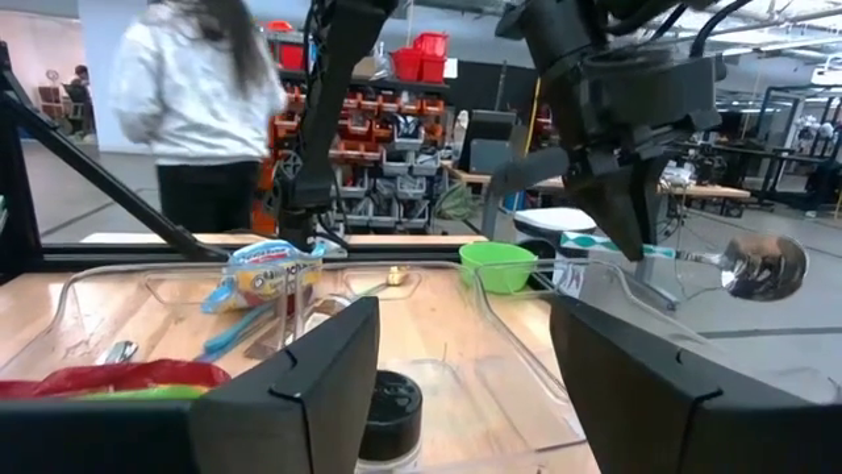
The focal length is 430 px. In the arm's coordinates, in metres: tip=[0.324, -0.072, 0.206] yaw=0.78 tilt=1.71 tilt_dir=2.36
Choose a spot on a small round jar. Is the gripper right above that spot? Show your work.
Small round jar: at (390, 447)
Where the gripper would land: below the picture
Gap right in the picture ≈ -0.019 m
Gap up in the picture ≈ 0.071 m
Picture right, in the arm's axes = (cos(yaw), sin(yaw)) = (cos(0.78), sin(0.78)) = (0.711, 0.703)
Picture up, in the arm's axes = (-sin(yaw), cos(yaw)) = (-0.703, 0.711)
Move = gap right × picture right + gap up × picture up = -0.019 × (0.711, 0.703) + 0.071 × (-0.703, 0.711) = (-0.063, 0.037) m
Target = tip + move = (0.324, -0.072) + (-0.063, 0.037) = (0.261, -0.035) m
Length of the move = √((-0.063)² + 0.037²) = 0.073 m
Lined up (within 0.02 m)? 0.073 ≥ 0.02, so no
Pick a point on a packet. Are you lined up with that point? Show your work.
Packet: at (265, 267)
Where the gripper would land: below the picture
Gap right in the picture ≈ -0.188 m
Gap up in the picture ≈ 0.374 m
Picture right, in the arm's axes = (cos(yaw), sin(yaw)) = (cos(0.78), sin(0.78)) = (0.711, 0.703)
Picture up, in the arm's axes = (-sin(yaw), cos(yaw)) = (-0.703, 0.711)
Move = gap right × picture right + gap up × picture up = -0.188 × (0.711, 0.703) + 0.374 × (-0.703, 0.711) = (-0.397, 0.134) m
Target = tip + move = (0.324, -0.072) + (-0.397, 0.134) = (-0.073, 0.062) m
Length of the move = √((-0.397)² + 0.134²) = 0.419 m
Lined up (within 0.02 m)? 0.419 ≥ 0.02, so no
